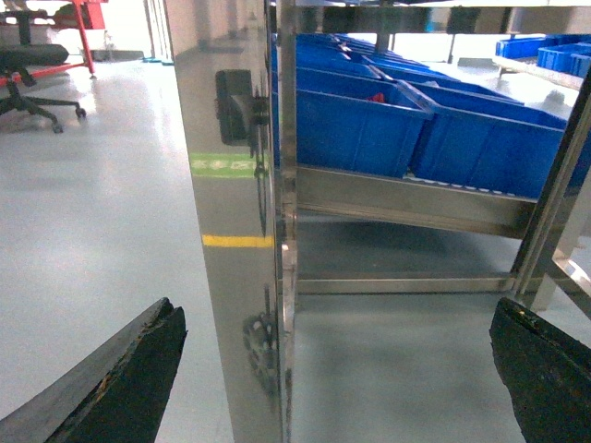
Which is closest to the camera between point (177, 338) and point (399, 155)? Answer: point (177, 338)
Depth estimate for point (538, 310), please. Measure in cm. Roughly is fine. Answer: 88
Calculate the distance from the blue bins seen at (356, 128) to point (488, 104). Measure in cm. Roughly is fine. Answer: 58
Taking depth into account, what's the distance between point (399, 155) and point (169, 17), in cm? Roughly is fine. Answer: 78
